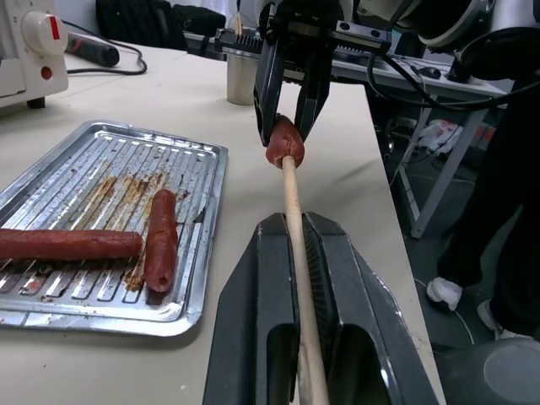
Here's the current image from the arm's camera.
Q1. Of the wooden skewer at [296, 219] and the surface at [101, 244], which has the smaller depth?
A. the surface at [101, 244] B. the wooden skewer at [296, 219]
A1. B

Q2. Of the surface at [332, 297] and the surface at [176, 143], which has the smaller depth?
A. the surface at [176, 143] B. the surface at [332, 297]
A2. B

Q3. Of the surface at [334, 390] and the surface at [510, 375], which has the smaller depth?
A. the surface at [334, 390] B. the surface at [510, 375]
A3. A

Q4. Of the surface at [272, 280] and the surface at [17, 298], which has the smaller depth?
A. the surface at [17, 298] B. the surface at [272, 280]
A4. B

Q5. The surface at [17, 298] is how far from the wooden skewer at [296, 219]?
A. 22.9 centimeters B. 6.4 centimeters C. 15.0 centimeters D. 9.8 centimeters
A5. C

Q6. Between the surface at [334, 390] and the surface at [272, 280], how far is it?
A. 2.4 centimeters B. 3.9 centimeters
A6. A

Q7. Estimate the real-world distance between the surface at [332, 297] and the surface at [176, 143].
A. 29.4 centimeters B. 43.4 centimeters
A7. A

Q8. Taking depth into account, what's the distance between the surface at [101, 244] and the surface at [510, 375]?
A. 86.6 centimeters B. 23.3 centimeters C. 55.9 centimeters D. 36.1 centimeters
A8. D

